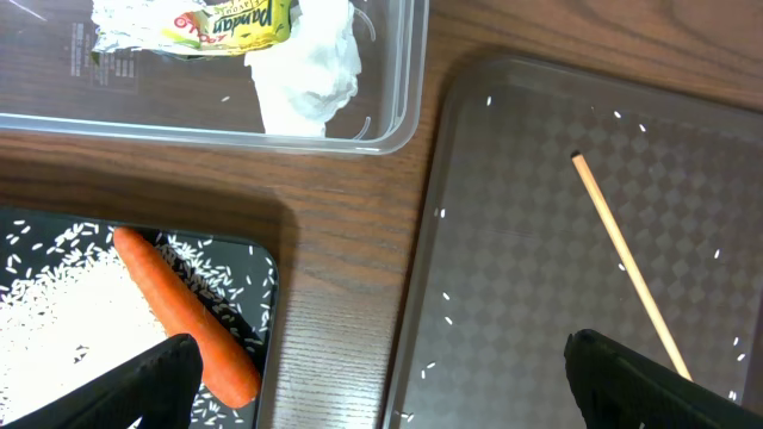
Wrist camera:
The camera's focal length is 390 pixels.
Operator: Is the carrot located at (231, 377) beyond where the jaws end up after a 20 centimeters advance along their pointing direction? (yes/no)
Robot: no
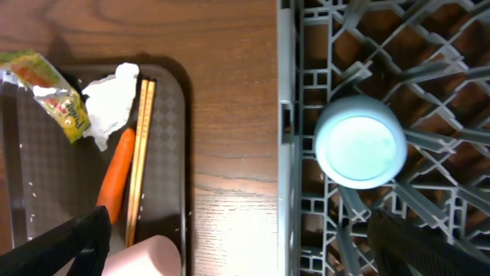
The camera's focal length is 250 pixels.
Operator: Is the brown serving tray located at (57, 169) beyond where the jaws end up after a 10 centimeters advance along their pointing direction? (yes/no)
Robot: yes
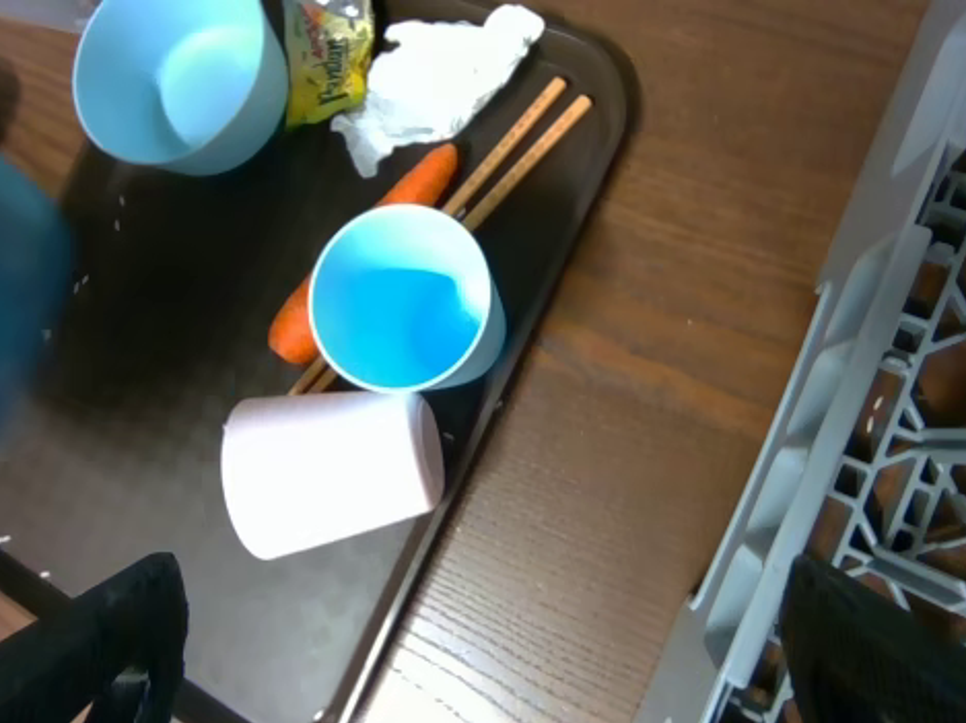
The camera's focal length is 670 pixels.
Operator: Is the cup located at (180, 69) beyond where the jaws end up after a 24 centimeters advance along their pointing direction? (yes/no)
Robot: yes
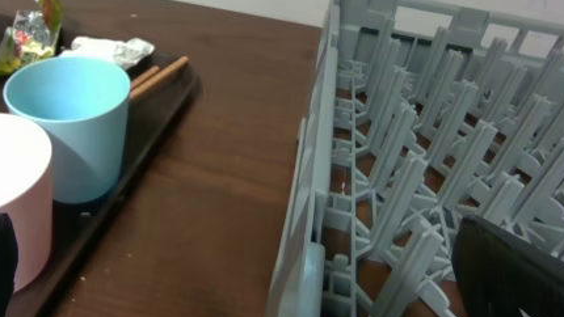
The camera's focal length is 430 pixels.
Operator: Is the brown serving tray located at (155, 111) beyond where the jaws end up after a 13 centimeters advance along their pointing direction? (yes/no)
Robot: yes
